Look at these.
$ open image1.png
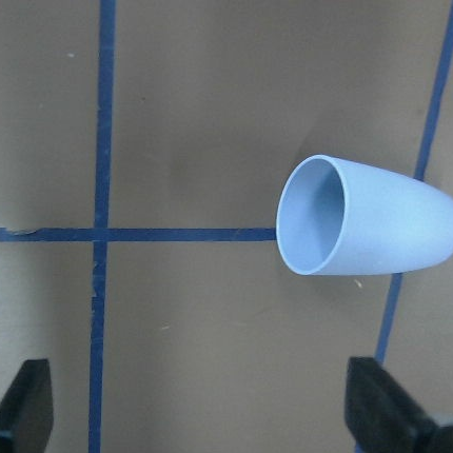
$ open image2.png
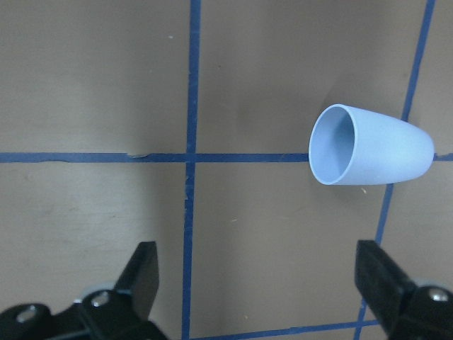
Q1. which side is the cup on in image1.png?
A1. Right

